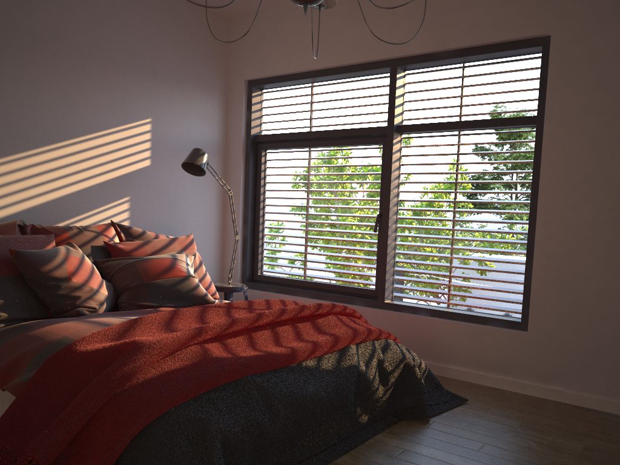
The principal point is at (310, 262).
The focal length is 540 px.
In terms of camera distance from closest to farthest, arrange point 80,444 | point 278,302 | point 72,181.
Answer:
point 80,444, point 278,302, point 72,181

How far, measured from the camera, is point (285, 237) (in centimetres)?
496

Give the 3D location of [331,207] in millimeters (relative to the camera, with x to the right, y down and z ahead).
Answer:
(186, -474, 4648)

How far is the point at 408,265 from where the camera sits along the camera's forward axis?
4249 millimetres

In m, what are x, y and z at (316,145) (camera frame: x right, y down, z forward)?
(0.06, -1.02, 4.65)

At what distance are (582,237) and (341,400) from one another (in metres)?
1.93

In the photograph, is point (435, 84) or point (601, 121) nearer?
point (601, 121)

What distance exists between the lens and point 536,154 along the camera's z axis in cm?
354

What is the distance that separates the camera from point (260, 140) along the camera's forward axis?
4.99 meters

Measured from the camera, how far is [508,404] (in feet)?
11.1

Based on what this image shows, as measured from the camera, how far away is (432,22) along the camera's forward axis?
386cm

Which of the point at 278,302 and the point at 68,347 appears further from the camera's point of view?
the point at 278,302

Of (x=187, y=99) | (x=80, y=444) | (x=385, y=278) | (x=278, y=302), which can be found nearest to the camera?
(x=80, y=444)

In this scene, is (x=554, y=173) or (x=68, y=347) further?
(x=554, y=173)

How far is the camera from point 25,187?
360cm

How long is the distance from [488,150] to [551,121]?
0.50m

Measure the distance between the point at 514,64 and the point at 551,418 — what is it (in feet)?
7.72

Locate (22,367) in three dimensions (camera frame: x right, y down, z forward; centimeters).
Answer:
(-129, 48, 241)

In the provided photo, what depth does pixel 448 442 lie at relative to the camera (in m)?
2.76

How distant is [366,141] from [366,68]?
0.57 m

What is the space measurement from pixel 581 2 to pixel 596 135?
32.7 inches

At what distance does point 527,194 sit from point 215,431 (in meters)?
2.78

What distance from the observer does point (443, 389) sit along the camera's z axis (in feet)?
11.4
